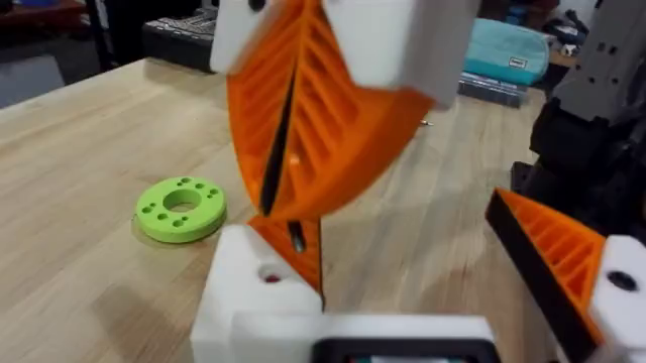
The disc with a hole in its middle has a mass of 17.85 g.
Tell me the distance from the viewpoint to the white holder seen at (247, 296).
9.5 centimeters
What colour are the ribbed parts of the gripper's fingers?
Orange
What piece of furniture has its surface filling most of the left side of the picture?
Table
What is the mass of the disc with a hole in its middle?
17.85 g
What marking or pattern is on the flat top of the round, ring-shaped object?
Small round holes around a larger central hole
